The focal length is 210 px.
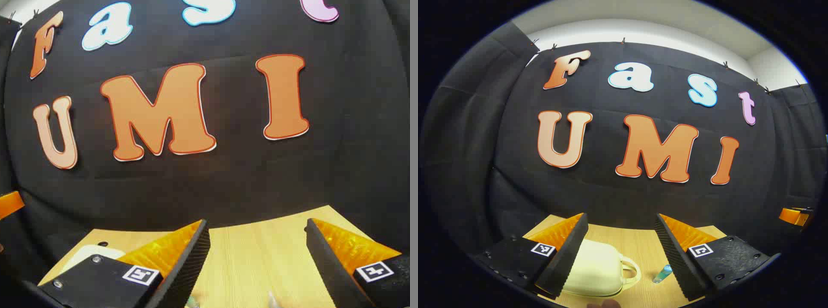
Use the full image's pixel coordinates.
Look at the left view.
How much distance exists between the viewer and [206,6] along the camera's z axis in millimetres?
536

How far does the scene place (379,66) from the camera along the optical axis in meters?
0.496

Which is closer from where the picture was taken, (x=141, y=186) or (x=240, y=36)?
(x=240, y=36)

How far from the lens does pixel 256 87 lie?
60.5 centimetres

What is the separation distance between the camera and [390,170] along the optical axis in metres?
0.557

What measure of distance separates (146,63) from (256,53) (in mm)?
360

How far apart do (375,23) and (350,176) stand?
71.3 cm

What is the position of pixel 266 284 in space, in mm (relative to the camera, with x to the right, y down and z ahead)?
(136, 409, 446)

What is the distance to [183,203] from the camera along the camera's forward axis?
2.539 ft

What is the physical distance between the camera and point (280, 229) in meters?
0.690

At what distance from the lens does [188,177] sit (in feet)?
2.392

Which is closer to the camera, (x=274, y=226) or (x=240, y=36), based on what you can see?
(x=240, y=36)

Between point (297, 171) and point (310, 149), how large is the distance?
0.334ft

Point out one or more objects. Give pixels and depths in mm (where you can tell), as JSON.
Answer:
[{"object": "table", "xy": [251, 255], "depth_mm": 595}, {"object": "suitcase", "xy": [98, 253]}]

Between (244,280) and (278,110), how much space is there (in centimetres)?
60.3

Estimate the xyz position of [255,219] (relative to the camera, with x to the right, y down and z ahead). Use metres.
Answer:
(0.187, 0.301, 0.785)

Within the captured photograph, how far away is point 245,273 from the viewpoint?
1.691 ft
